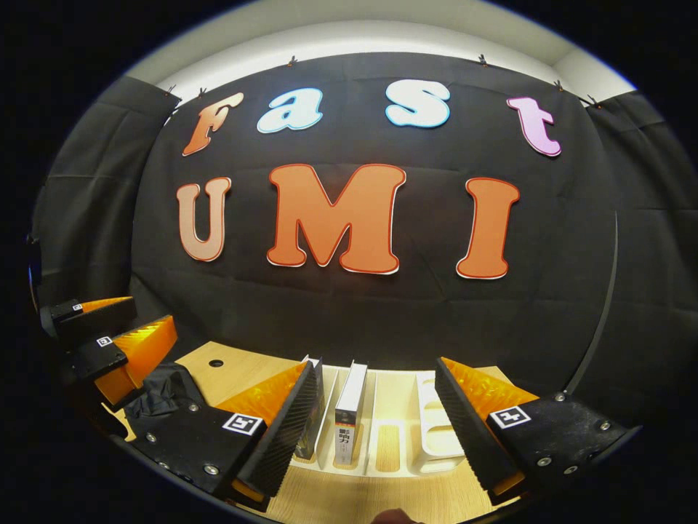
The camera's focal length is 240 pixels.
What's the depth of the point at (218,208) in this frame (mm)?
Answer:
639 millimeters
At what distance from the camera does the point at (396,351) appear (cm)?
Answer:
63.5 centimeters
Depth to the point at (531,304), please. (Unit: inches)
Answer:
20.4 inches
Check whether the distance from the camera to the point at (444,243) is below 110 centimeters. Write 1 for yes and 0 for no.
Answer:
1
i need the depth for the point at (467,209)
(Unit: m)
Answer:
0.504 meters
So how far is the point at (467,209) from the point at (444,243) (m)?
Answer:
0.115 meters
